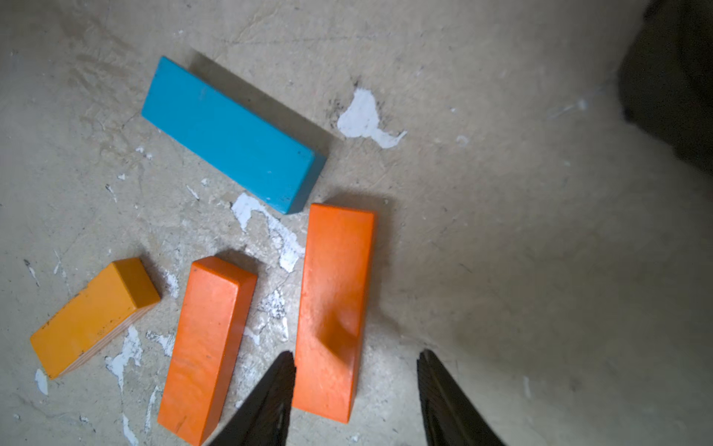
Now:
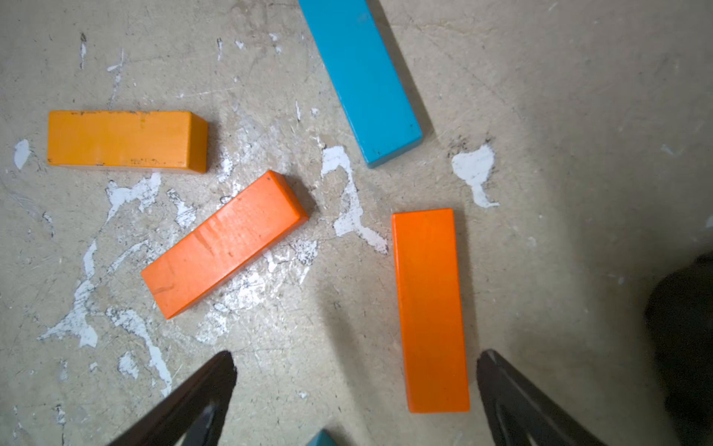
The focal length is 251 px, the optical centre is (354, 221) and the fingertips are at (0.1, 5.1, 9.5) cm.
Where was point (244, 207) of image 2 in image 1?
[193, 308]
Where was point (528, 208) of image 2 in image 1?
[436, 112]
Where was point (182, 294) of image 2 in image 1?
[196, 418]
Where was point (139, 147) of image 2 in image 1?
[97, 319]
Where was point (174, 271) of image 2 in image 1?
[178, 402]
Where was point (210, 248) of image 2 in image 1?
[189, 363]
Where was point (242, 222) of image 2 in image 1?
[200, 321]
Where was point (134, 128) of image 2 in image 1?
[85, 306]
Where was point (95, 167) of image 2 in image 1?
[84, 355]
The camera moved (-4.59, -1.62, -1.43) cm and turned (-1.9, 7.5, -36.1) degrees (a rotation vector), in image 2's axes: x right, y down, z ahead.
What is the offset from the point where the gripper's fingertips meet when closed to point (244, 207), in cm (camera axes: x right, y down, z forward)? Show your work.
In image 1: (193, 308)
Lens distortion: small
Corrected for the turn = (193, 308) rotated by (1.9, -7.5, 36.1) degrees = (124, 175)
Shift in x = 124 - 244 = -120 px
Pixels from centre = 124 - 354 = -230 px
Depth = (focal length · move right - pixels from centre · move ahead) / shift = (251 · (-4.59) - (-230) · (-1.43)) / (-120) = (-1152.09 - 328.9) / (-120) = -1480.99 / (-120) = 12.3 cm
Right of the camera = (x - centre x) · depth / focal length = (244 - 354) · 12.3 / 251 = -5.4 cm
Down from the camera = (y - centre y) · depth / focal length = (207 - 221) · 12.3 / 251 = -0.7 cm
From the fingertips = (right, down, depth) - fingertips = (-5.4, -0.7, 12.3) - (0.1, 5.1, 9.5) = (-5.5, -5.8, 2.8) cm
Would the fingertips close on that exact spot? no
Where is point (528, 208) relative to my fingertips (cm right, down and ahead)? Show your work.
In image 1: (436, 112)
Lens distortion: small
Corrected for the turn = (436, 112) rotated by (1.9, -7.5, 36.1) degrees = (452, 165)
Shift in x = 452 - 528 = -76 px
Pixels from centre = 452 - 354 = 98 px
Depth = (focal length · move right - pixels from centre · move ahead) / shift = (251 · (-4.59) - 98 · (-1.43)) / (-76) = (-1152.09 - (-140.14)) / (-76) = -1011.95 / (-76) = 13.3 cm
Right of the camera = (x - centre x) · depth / focal length = (528 - 354) · 13.3 / 251 = 9.2 cm
Down from the camera = (y - centre y) · depth / focal length = (208 - 221) · 13.3 / 251 = -0.7 cm
From the fingertips = (right, down, depth) - fingertips = (9.2, -0.7, 13.3) - (0.1, 5.1, 9.5) = (9.1, -5.8, 3.8) cm
Would the fingertips close on that exact spot? no
